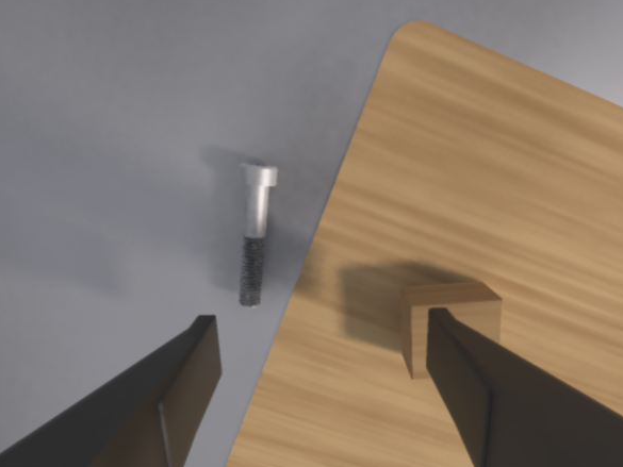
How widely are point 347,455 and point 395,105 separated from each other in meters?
0.145

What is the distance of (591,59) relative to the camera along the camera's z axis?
0.114 metres

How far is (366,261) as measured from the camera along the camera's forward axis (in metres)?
0.132

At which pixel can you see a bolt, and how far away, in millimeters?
[253, 229], 121 millimeters

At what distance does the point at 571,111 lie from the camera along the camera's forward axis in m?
0.117

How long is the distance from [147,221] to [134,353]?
5.6 cm

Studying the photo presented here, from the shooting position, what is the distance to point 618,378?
0.461 feet

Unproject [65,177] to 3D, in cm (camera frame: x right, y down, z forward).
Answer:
(-8.7, -2.0, 12.9)

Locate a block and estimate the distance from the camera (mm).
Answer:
(462, 305), 117 mm

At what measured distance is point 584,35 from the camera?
112 millimetres

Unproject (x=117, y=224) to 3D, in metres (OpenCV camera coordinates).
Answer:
(-0.071, -0.003, 0.133)

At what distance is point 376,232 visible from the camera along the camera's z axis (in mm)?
129

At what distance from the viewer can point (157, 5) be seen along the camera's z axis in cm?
11.5

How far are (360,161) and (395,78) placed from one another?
0.094 feet

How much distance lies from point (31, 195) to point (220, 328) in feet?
0.272

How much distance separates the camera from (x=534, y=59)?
114 millimetres
